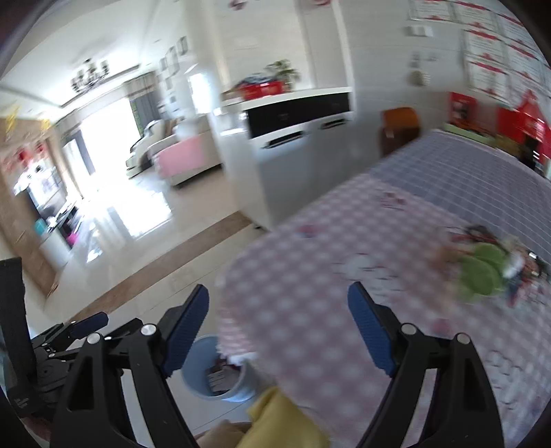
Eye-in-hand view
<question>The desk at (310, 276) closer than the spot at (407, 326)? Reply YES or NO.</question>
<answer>NO</answer>
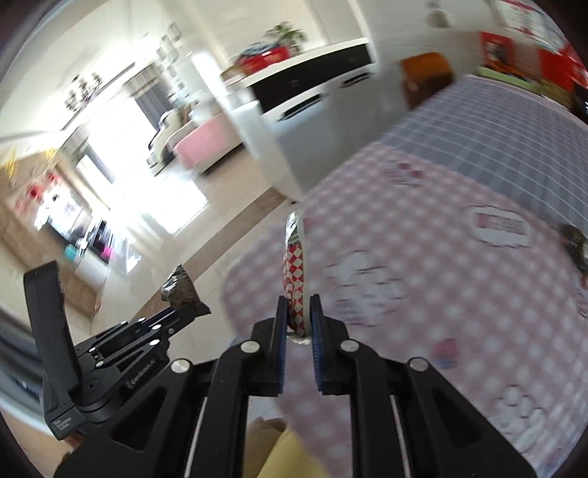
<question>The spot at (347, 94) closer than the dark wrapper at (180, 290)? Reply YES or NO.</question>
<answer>NO</answer>
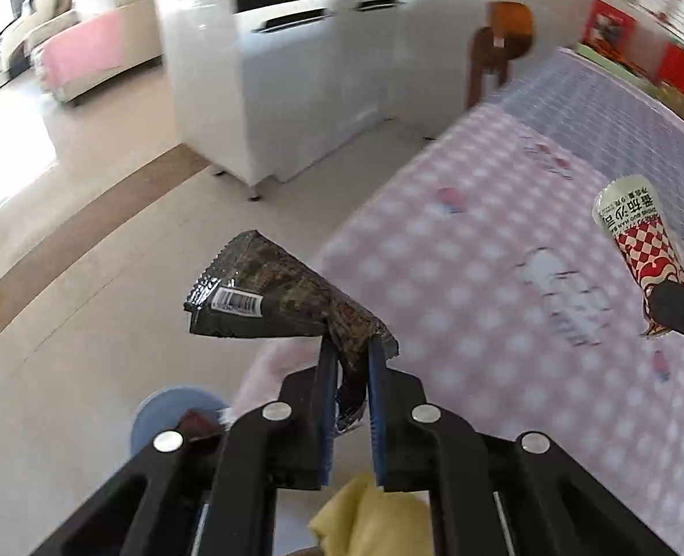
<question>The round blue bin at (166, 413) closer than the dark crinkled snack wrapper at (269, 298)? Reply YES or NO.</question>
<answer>NO</answer>
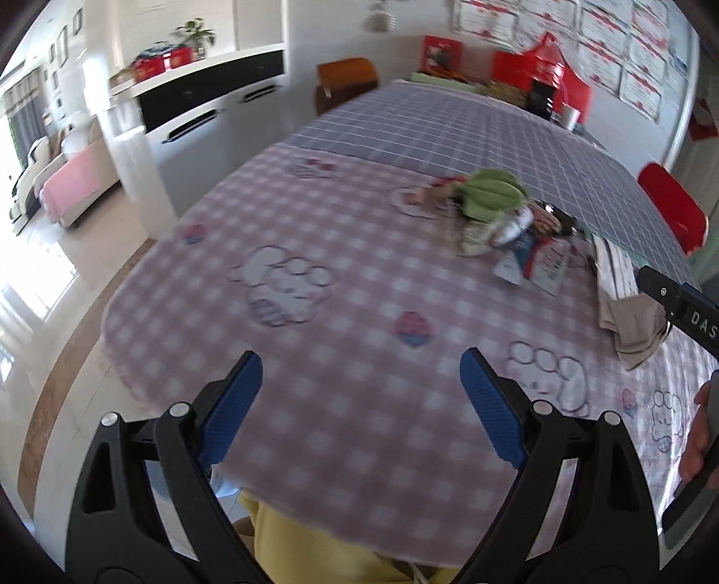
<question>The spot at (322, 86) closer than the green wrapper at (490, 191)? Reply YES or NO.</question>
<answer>NO</answer>
